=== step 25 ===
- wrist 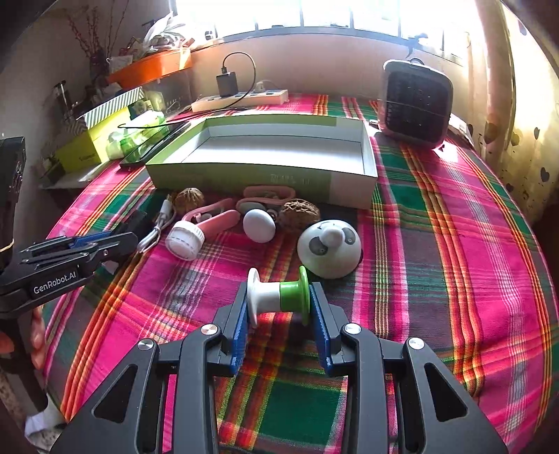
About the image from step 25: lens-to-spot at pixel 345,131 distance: 259 mm
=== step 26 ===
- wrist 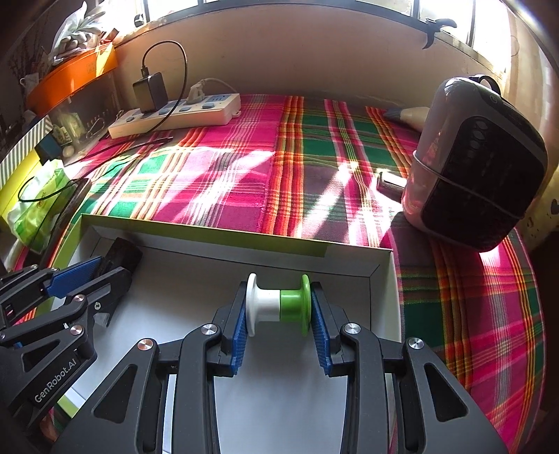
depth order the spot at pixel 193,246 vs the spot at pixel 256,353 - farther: the spot at pixel 193,246
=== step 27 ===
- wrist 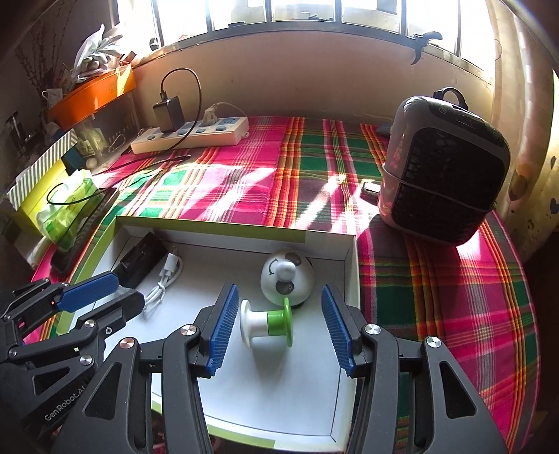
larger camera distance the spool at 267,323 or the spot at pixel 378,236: the spot at pixel 378,236
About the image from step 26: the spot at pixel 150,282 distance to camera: 132 mm
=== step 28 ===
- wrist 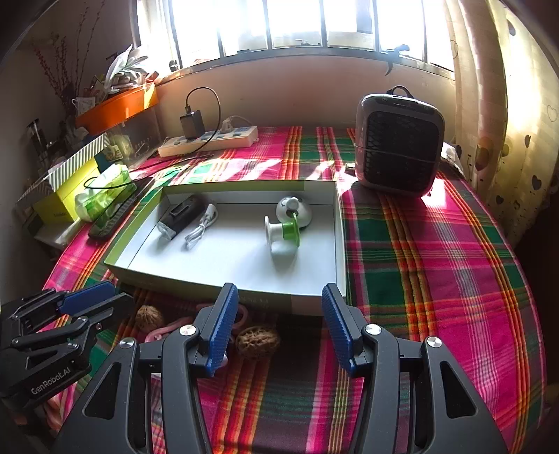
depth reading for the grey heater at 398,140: 207 mm
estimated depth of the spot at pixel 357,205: 256 mm
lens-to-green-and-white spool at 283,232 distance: 203 mm
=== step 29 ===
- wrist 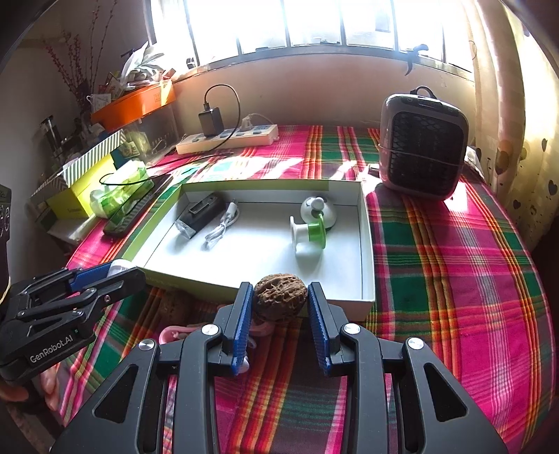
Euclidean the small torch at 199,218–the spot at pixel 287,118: 421 mm
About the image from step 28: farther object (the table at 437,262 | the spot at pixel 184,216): the spot at pixel 184,216
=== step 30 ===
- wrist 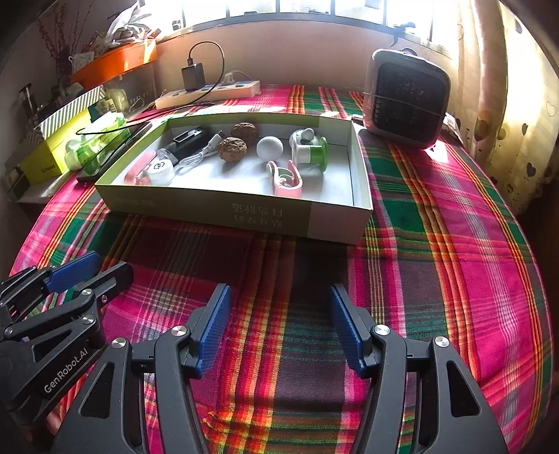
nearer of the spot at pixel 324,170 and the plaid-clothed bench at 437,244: the plaid-clothed bench at 437,244
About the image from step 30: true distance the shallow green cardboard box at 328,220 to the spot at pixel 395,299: 68 mm
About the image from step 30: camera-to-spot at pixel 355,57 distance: 382 mm
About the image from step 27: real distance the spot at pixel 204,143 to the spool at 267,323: 313 mm
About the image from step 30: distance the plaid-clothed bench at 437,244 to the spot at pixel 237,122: 247 mm
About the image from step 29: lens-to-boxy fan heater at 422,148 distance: 193 mm
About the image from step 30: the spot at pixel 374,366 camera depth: 60 mm
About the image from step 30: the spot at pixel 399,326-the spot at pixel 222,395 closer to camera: the spot at pixel 222,395
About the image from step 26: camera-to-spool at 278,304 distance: 102 mm
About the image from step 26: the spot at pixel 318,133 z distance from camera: 248 mm
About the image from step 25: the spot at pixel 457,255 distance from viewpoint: 136 mm
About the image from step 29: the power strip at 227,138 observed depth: 429 mm
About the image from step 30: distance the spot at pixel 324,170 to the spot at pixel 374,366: 172 mm
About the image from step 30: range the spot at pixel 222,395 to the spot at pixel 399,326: 110 mm
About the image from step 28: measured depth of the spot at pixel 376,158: 235 mm
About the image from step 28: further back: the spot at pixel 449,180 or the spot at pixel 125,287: the spot at pixel 449,180
